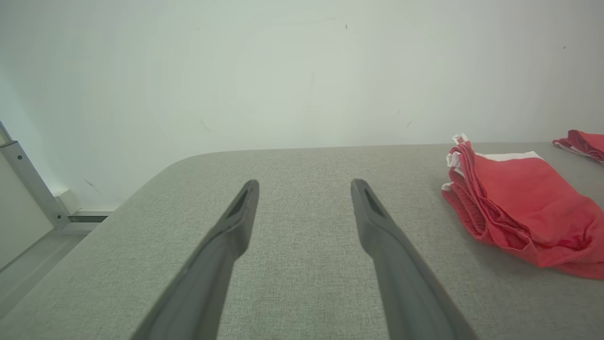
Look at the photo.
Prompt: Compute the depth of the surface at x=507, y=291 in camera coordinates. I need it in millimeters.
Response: Depth: 207 mm.

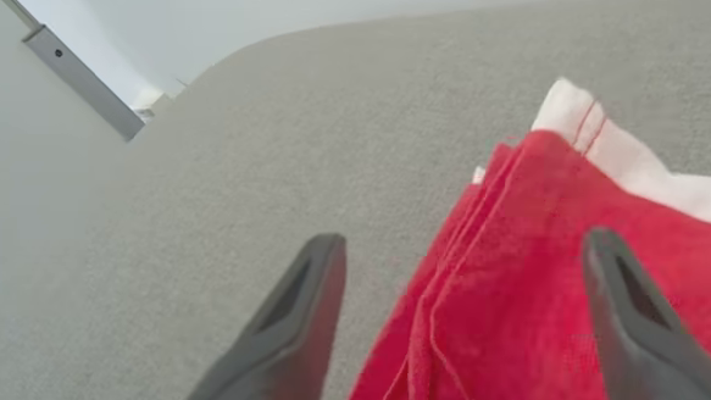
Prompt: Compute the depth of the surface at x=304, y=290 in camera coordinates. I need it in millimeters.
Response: Depth: 99 mm.

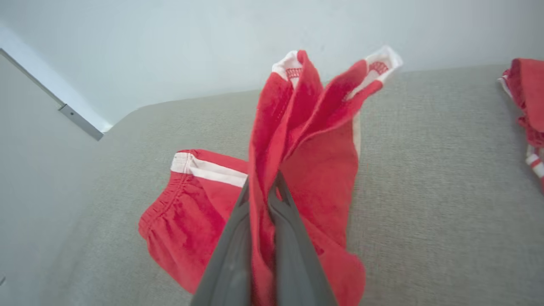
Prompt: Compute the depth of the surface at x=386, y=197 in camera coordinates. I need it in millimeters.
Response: Depth: 199 mm.

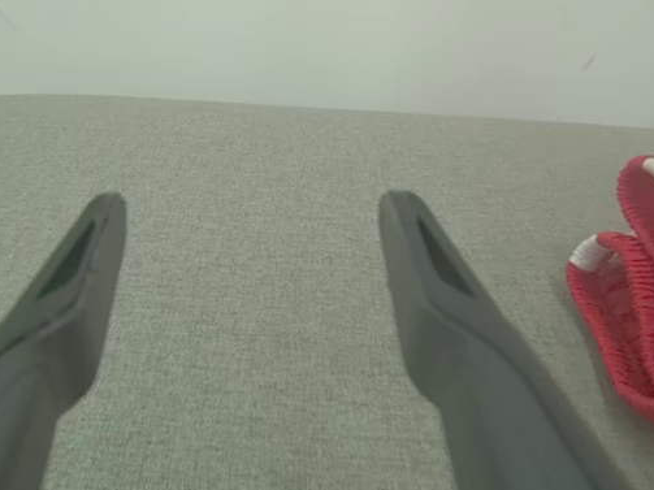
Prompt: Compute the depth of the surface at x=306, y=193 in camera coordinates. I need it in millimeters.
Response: Depth: 364 mm.

